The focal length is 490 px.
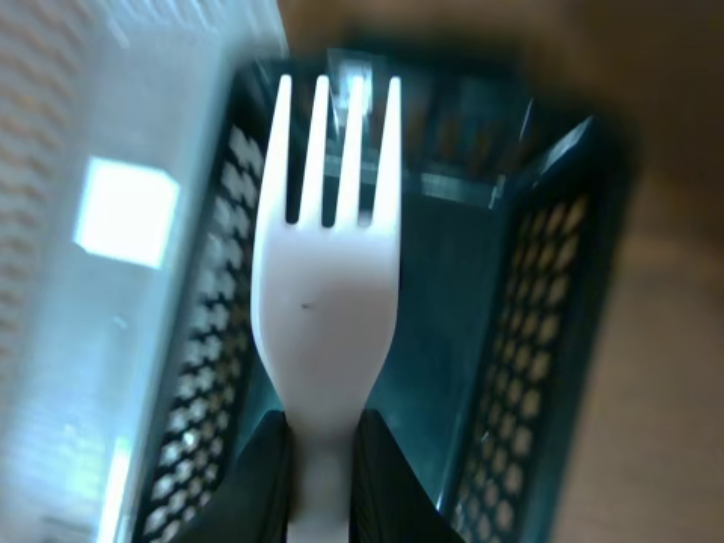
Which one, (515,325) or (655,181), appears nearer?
(515,325)

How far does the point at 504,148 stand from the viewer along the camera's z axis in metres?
0.176

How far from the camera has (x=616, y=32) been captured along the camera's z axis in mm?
232

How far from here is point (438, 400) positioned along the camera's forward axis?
226 mm

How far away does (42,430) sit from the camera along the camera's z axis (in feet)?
0.789

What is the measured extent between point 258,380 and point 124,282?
8.7 centimetres

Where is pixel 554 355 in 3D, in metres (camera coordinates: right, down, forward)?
(0.057, 0.025, 0.151)

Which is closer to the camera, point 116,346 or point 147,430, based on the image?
point 147,430

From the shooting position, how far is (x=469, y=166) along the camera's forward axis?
203 mm

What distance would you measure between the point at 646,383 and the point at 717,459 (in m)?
0.042

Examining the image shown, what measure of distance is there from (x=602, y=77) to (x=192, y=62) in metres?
0.198

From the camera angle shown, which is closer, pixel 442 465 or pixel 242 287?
pixel 242 287

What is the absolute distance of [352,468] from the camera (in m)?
0.081

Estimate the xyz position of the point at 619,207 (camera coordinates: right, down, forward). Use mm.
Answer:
(73, -18, 146)

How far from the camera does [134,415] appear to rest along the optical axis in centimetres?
23.8

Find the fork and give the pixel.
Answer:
(323, 287)

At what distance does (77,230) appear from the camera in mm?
243

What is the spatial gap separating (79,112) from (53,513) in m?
0.211

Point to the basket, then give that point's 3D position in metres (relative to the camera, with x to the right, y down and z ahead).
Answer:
(549, 303), at (0.060, 0.010, 0.163)
